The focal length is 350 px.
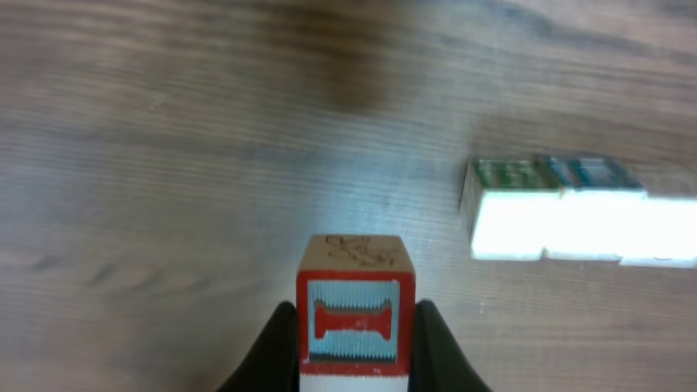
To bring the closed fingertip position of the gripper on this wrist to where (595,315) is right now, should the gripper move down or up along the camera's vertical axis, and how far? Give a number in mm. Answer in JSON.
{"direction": "down", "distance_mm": 37}

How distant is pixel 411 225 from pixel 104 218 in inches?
6.58

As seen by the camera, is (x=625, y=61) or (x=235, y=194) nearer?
(x=625, y=61)

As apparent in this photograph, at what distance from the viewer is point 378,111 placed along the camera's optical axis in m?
0.150

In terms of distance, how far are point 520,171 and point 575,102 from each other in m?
0.035

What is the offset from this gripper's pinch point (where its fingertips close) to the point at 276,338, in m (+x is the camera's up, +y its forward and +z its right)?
(0.005, -0.022, -0.014)

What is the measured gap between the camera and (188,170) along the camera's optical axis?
17.2 centimetres

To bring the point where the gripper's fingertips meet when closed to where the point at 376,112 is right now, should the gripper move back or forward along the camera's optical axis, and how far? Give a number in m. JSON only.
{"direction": "forward", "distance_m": 0.055}

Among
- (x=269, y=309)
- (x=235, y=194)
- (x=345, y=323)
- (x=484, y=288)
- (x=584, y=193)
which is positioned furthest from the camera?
(x=269, y=309)

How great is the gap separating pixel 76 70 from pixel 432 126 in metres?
0.154

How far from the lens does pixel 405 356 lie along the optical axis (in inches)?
3.58

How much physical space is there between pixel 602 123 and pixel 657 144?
0.027 meters

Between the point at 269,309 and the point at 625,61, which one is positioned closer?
the point at 625,61

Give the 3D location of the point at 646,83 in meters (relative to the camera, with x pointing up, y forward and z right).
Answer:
(0.044, 0.137, 0.116)

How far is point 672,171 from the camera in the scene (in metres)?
0.155

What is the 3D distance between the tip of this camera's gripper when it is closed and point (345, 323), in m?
0.005

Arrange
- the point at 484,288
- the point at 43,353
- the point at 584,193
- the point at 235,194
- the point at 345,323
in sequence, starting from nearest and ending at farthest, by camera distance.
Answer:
1. the point at 345,323
2. the point at 584,193
3. the point at 235,194
4. the point at 484,288
5. the point at 43,353

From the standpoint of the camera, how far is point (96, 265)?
21.4cm

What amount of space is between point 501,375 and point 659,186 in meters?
0.169

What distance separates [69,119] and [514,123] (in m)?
0.199

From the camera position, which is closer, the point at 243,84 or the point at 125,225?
the point at 243,84

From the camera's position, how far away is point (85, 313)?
0.794 ft

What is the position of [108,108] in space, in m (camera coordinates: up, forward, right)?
(0.040, 0.157, -0.108)

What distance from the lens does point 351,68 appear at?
0.141 m

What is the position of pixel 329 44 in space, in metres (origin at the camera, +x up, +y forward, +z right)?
(0.059, 0.137, -0.008)

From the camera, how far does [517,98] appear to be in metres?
0.143

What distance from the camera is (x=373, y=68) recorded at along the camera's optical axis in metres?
0.140
